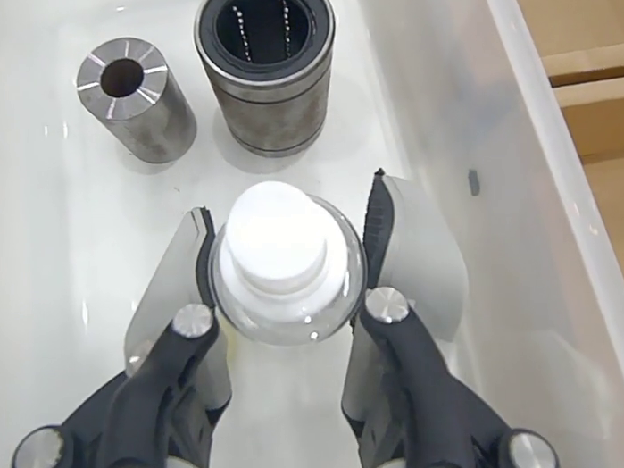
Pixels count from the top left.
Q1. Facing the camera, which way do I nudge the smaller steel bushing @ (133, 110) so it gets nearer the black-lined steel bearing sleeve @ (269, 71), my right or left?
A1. Left.

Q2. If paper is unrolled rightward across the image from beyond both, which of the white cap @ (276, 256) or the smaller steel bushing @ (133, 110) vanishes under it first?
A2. The smaller steel bushing.

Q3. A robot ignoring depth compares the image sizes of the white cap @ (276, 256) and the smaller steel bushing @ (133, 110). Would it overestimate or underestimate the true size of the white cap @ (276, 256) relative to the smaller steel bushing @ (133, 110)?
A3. Overestimate.

